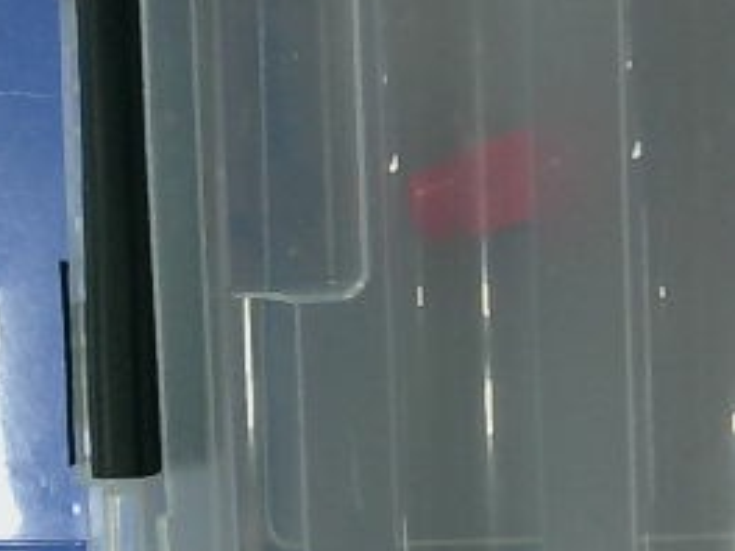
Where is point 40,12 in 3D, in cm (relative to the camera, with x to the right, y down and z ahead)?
(-12.4, -10.0, 48.1)

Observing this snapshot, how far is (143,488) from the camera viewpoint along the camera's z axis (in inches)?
12.68

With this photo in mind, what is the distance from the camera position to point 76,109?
0.32 m

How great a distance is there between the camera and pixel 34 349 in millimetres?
489

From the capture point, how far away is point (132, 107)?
315mm

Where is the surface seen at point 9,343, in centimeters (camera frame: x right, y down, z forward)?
(-13.8, 2.6, 48.8)

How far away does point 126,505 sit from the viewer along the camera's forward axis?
32.2 cm

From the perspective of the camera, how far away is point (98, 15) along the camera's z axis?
1.026 feet

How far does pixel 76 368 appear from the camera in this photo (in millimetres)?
327

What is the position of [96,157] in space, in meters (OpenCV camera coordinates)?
(-0.067, -0.029, 0.315)

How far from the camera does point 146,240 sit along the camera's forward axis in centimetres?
31.8

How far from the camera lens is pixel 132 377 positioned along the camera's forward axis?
31.8 centimetres
